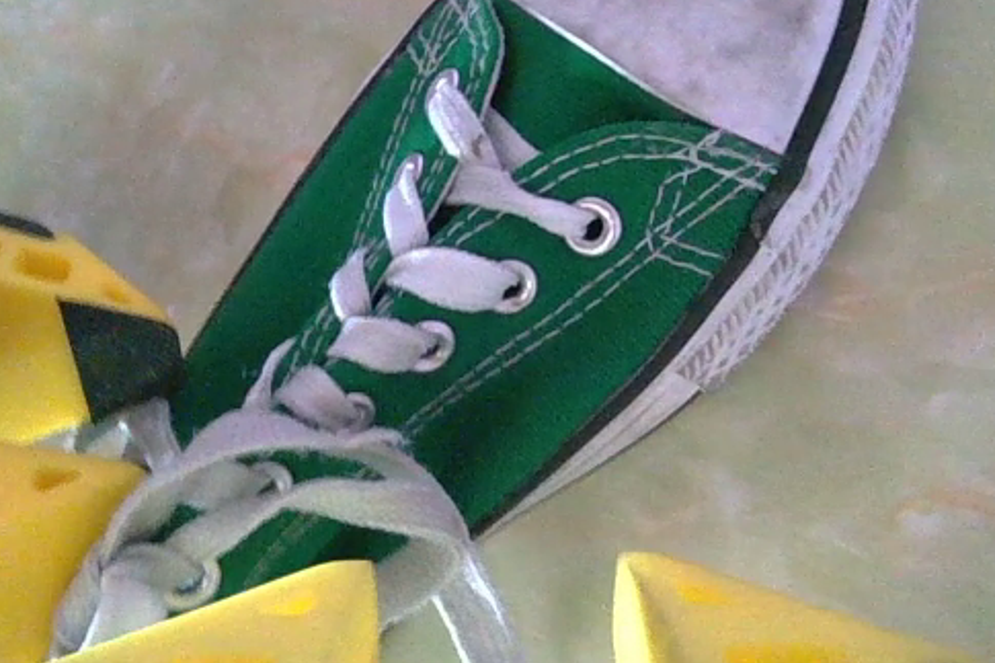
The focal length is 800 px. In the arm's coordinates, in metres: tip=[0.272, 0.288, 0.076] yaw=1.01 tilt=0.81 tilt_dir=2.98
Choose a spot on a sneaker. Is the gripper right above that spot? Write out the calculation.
Sneaker: pixel (573, 198)
Where the gripper would land: (625, 567)
Error right in the picture ≈ 0.006 m (measured in the arm's xy plane; from this camera angle, the point appears left of the landing spot)
Error up in the picture ≈ 0.057 m
Picture right, in the arm's axes = (cos(yaw), sin(yaw)) = (cos(1.01), sin(1.01)) = (0.532, 0.847)
Picture up, in the arm's axes = (-sin(yaw), cos(yaw)) = (-0.847, 0.532)
Move = error right × picture right + error up × picture up = 0.006 × (0.532, 0.847) + 0.057 × (-0.847, 0.532) = (-0.045, 0.035) m
Goal = tip + move = (0.272, 0.288) + (-0.045, 0.035) = (0.227, 0.323) m
Length of the move = √((-0.045)² + 0.035²) = 0.057 m
Lined up (within 0.02 m)? 0.057 ≥ 0.02, so no
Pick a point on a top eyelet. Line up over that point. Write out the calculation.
Top eyelet: pixel (602, 235)
Where the gripper would land: (625, 567)
Error right in the picture ≈ 0.010 m (measured in the arm's xy plane; from this camera angle, the point appears left of the landing spot)
Error up in the picture ≈ 0.050 m
Picture right, in the arm's axes = (cos(yaw), sin(yaw)) = (cos(1.01), sin(1.01)) = (0.532, 0.847)
Picture up, in the arm's axes = (-sin(yaw), cos(yaw)) = (-0.847, 0.532)
Move = error right × picture right + error up × picture up = 0.010 × (0.532, 0.847) + 0.050 × (-0.847, 0.532) = (-0.037, 0.035) m
Goal = tip + move = (0.272, 0.288) + (-0.037, 0.035) = (0.235, 0.323) m
Length of the move = √((-0.037)² + 0.035²) = 0.051 m
Lined up already (within 0.02 m)? 0.051 ≥ 0.02, so no
